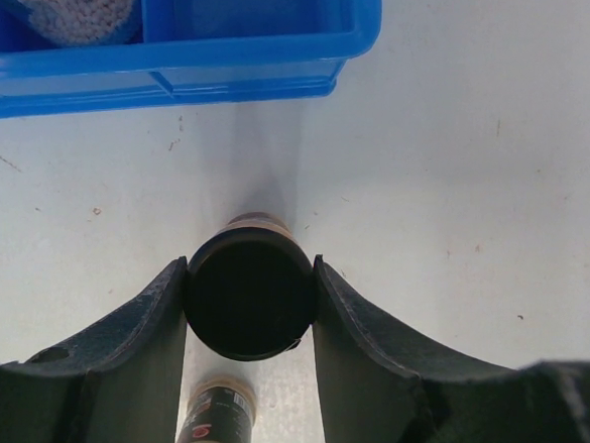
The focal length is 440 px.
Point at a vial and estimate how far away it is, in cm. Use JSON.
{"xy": [249, 299], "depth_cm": 12.8}
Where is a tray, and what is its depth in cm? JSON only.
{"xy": [127, 67], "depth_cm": 15.8}
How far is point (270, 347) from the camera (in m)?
0.129
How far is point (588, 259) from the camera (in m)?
0.239
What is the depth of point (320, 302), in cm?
12.6
